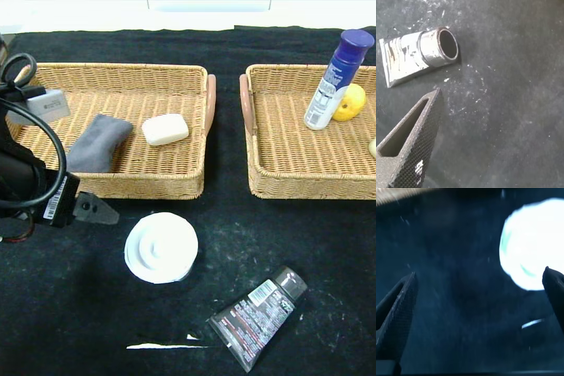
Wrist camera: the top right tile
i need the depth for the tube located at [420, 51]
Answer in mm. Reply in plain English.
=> The depth is 243mm.
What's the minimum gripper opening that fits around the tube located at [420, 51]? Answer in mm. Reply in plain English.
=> Looks like 50mm.
